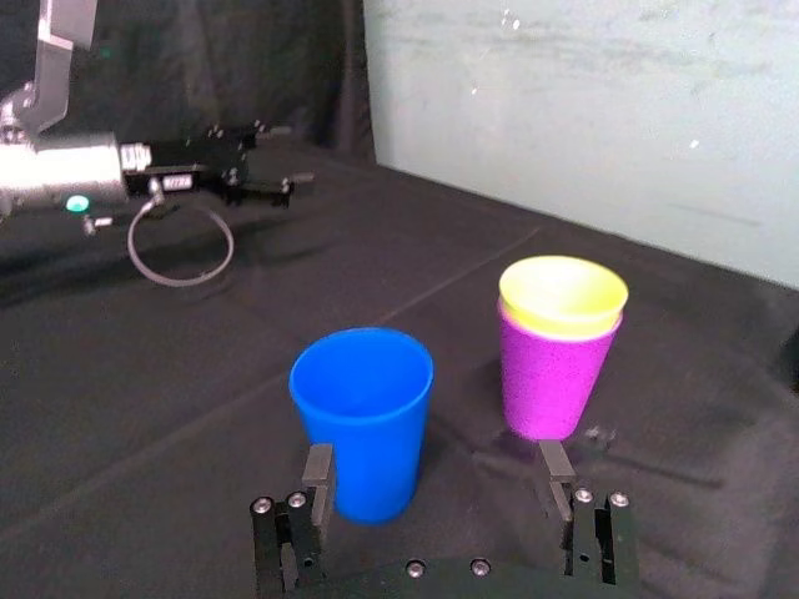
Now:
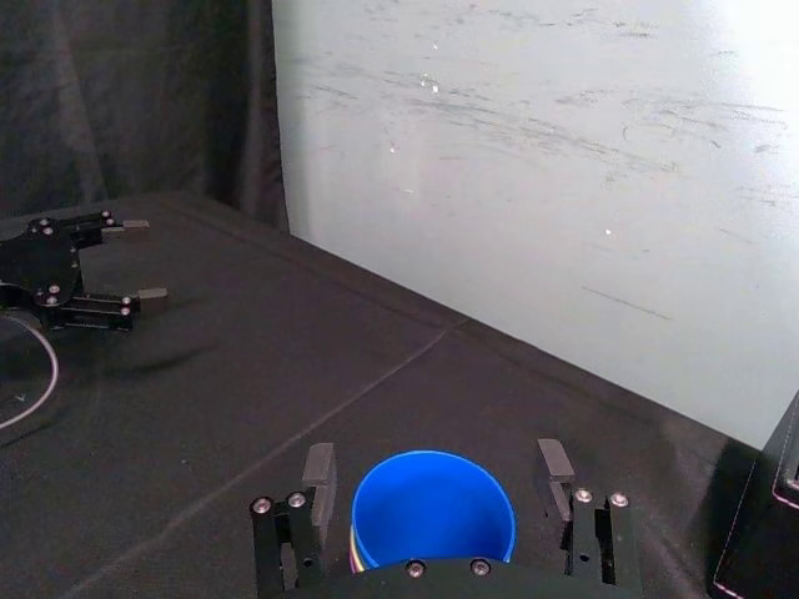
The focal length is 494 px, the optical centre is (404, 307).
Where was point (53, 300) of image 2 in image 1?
[233, 180]
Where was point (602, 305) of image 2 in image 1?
[687, 219]
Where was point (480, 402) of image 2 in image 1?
hidden
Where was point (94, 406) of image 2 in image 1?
[255, 279]
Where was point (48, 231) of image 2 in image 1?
[219, 135]
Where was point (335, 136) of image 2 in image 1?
[418, 85]
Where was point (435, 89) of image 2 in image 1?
[515, 25]
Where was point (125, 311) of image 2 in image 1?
[285, 190]
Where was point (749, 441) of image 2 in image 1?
out of view
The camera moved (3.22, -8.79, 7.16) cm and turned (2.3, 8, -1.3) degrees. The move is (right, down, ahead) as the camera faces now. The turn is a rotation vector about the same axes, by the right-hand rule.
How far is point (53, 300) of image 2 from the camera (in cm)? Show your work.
In image 1: (233, 180)
Lens distortion: small
With the camera's turn undone = (233, 180) rotated by (-2.3, -8, 1.3) degrees = (156, 189)
Shift in y = 189 - 300 = -111 px
Pixels from centre = 189 - 307 = -118 px
Depth = (focal length · move down - pixels from centre · move ahead) / shift = (494 · (-8.79) - (-118) · 7.16) / (-111) = (-4342.26 - (-844.88)) / (-111) = -3497.38 / (-111) = 31.5 cm
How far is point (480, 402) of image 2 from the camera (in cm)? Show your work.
In image 1: hidden, so can't triangulate
Estimated depth ≈ 40.5 cm
